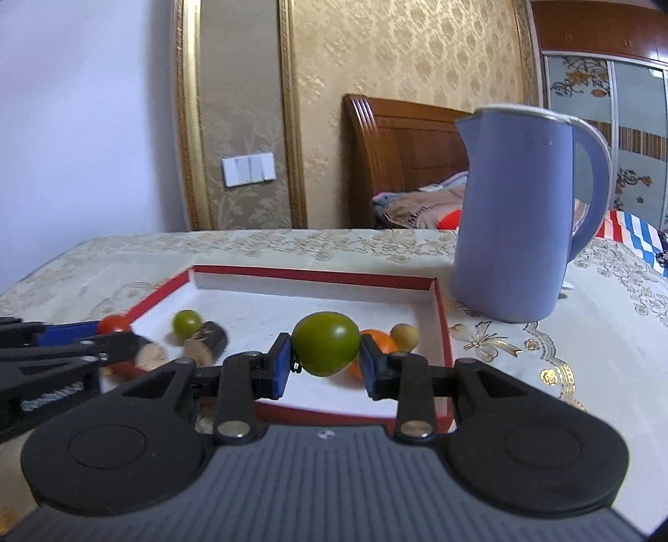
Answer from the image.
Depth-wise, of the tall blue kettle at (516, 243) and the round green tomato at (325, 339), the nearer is the round green tomato.
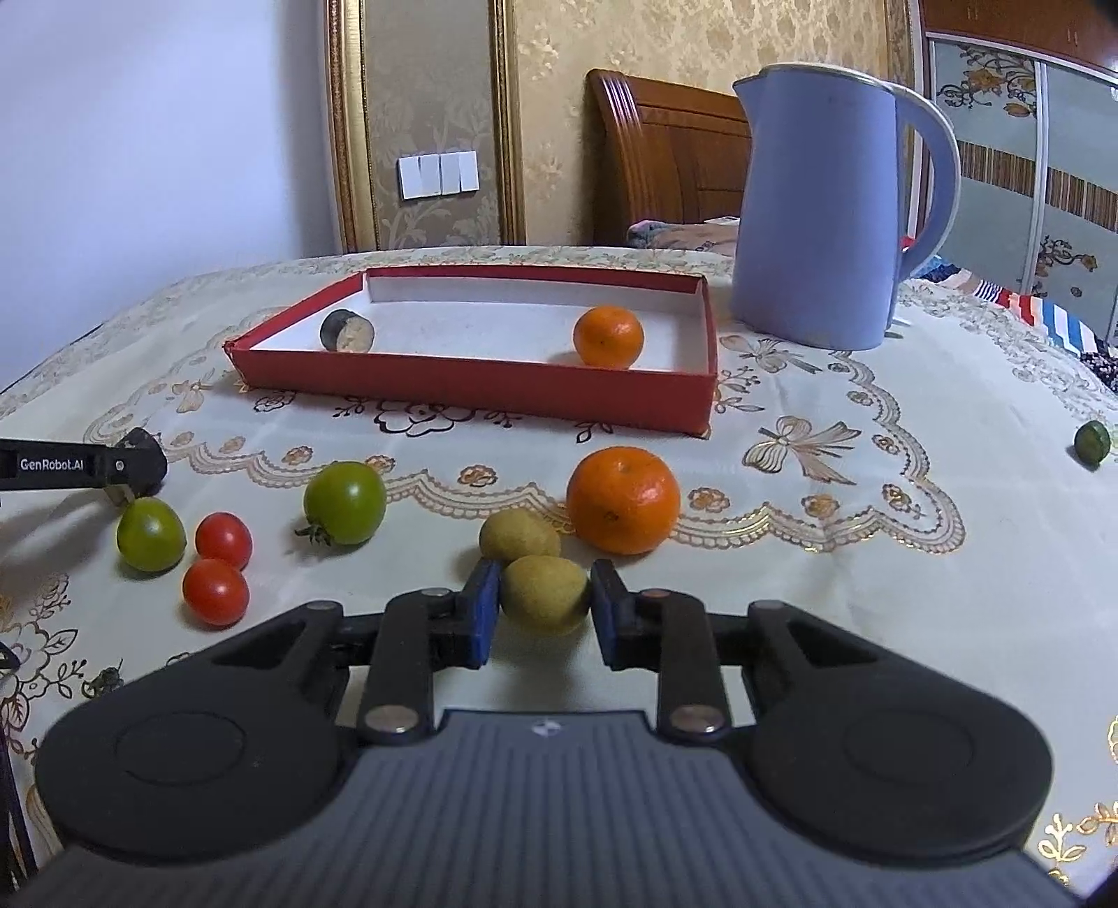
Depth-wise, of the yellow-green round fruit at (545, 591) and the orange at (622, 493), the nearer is the yellow-green round fruit.
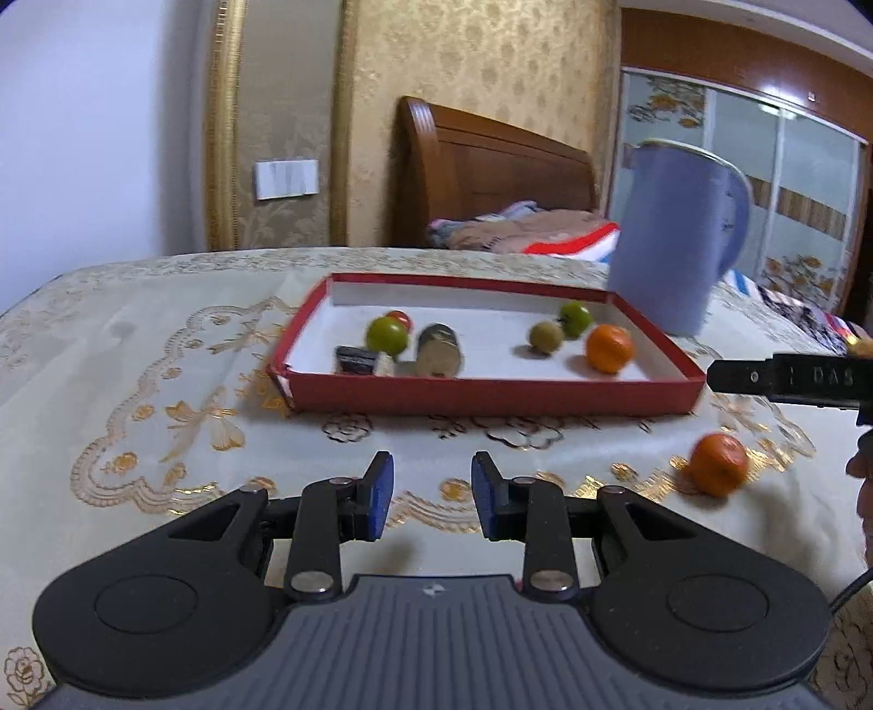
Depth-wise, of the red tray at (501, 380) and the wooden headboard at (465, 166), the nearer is the red tray.
